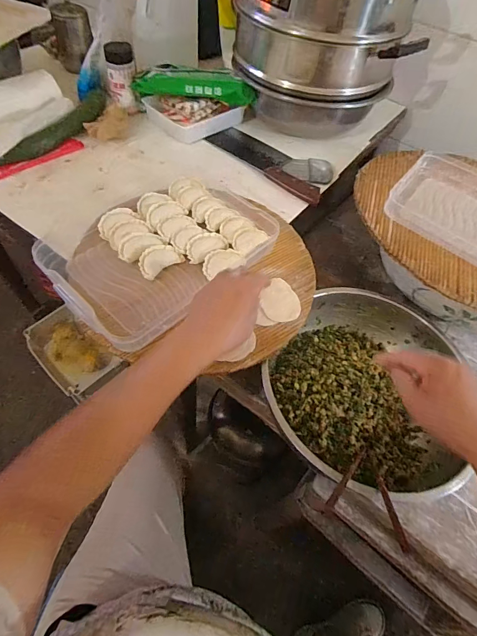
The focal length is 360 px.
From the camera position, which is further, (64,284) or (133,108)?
(133,108)

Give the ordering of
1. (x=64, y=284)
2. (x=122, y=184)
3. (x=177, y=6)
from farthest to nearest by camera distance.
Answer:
1. (x=177, y=6)
2. (x=122, y=184)
3. (x=64, y=284)

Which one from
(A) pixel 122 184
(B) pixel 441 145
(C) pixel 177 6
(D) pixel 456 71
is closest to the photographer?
(A) pixel 122 184

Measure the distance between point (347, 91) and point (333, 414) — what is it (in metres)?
0.643

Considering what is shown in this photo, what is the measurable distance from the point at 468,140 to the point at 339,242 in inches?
17.96

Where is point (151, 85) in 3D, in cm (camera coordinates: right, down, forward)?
(-16.3, -43.4, 67.2)

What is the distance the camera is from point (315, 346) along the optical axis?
1.929ft

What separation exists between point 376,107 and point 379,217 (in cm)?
48.9

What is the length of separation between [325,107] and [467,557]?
812 mm

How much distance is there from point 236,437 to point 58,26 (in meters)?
1.117

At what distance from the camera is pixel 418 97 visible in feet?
2.955

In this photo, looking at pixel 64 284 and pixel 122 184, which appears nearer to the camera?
pixel 64 284

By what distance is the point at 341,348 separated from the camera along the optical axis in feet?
1.918

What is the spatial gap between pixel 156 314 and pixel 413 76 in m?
0.884

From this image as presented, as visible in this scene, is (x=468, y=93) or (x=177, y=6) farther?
(x=468, y=93)

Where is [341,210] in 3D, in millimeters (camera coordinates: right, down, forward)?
(233, -244, 815)

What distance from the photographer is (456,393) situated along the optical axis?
0.337 meters

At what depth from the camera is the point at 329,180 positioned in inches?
27.97

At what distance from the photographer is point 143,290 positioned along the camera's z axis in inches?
19.81

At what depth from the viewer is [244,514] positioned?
1.050 meters

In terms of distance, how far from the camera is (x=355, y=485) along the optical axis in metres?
0.407

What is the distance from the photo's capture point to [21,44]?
2.525 feet

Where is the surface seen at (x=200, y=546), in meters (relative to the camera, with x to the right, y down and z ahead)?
(-0.107, 0.647, 1.018)
